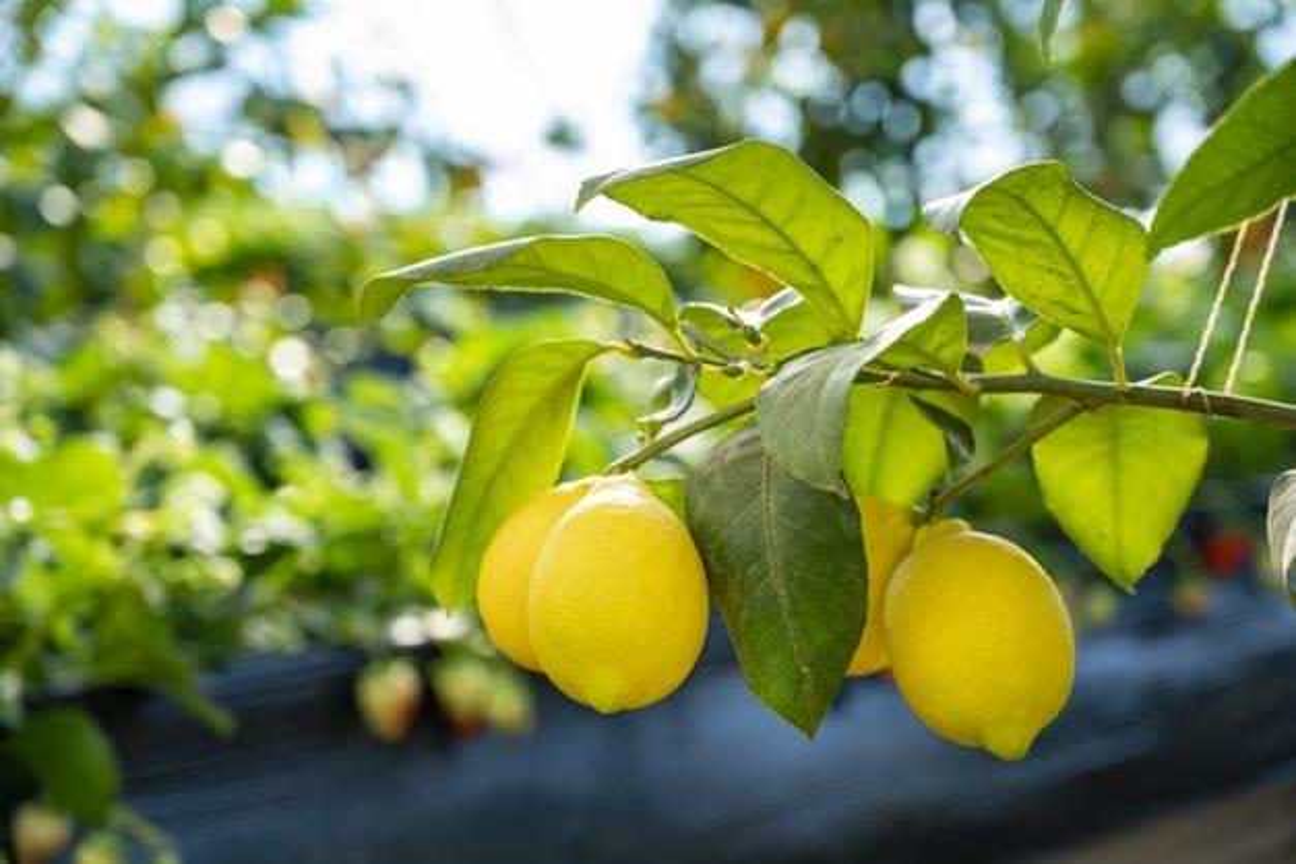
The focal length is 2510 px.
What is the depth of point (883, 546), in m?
0.910
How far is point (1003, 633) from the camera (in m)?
0.848
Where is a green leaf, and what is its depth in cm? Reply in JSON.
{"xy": [538, 273], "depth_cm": 87.0}
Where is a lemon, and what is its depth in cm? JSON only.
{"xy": [978, 639], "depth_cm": 84.4}
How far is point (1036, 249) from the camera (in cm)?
85.5
